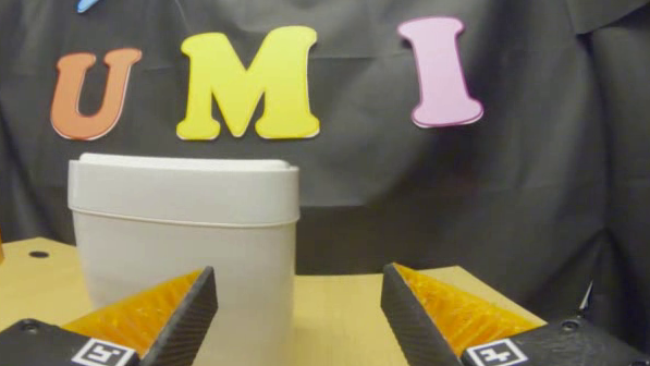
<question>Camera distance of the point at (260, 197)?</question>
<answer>25.4 centimetres.</answer>
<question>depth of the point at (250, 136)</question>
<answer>79.5 centimetres.</answer>
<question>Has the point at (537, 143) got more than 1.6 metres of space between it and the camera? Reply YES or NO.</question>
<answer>NO.</answer>
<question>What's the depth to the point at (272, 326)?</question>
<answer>27.3 centimetres.</answer>
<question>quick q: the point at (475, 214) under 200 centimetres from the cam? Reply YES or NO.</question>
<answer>YES.</answer>
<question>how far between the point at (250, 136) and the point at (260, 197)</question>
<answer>57.1 centimetres.</answer>
